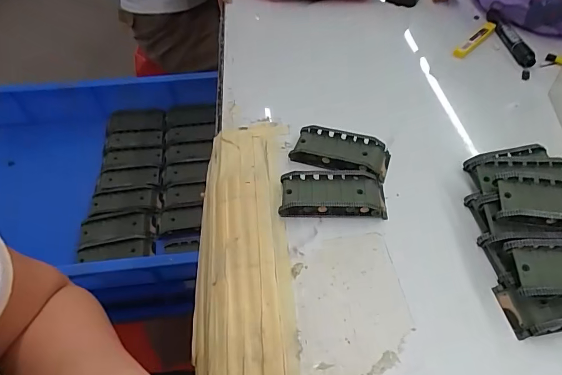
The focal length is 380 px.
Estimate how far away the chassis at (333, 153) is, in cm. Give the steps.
Edges: (297, 140), (389, 162)
Physical size across the view ≈ 9.7 cm
Size in the image = √((389 − 297)² + (162 − 140)²) = 95 px
Distance from the camera = focal length × physical size ÷ size in the image = 380 × 9.7 ÷ 95 = 38.8 cm
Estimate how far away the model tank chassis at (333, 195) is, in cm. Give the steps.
Edges: (281, 193), (384, 195)
Physical size across the view ≈ 9.6 cm
Size in the image = √((384 − 281)² + (195 − 193)²) = 103 px
Distance from the camera = focal length × physical size ÷ size in the image = 380 × 9.6 ÷ 103 = 35.4 cm
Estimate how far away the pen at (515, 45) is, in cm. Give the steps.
Edges: (495, 22), (533, 66)
Physical size across the view ≈ 8.1 cm
Size in the image = √((533 − 495)² + (66 − 22)²) = 58 px
Distance from the camera = focal length × physical size ÷ size in the image = 380 × 8.1 ÷ 58 = 53.1 cm
